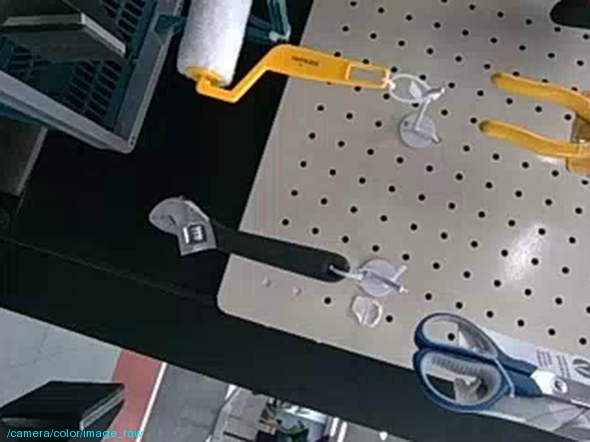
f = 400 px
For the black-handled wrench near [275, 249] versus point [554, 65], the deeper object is point [554, 65].
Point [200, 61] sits 295 millimetres from the camera.
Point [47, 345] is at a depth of 1805 millimetres.
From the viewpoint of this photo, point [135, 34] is 380 millimetres away.
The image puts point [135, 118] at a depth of 377 millimetres.
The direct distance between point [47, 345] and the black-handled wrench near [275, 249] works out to 1918 millimetres.
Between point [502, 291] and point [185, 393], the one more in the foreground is point [502, 291].
